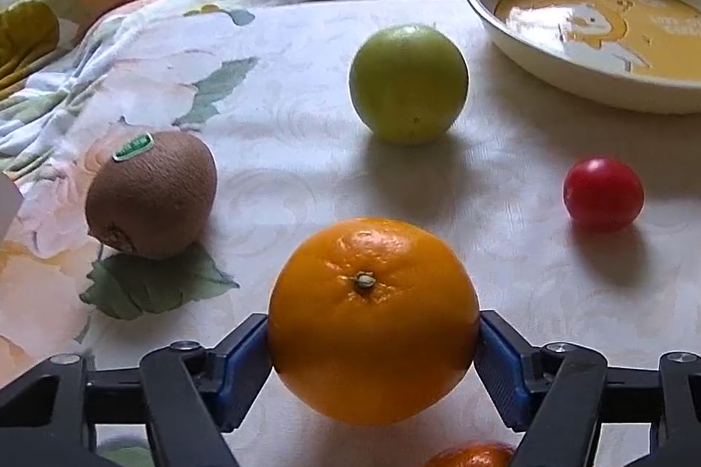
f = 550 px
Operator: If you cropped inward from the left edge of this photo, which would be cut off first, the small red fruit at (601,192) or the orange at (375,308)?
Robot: The orange.
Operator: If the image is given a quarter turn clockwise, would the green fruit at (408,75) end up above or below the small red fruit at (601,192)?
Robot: Above.
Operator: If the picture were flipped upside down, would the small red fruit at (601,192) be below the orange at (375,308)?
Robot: Yes.
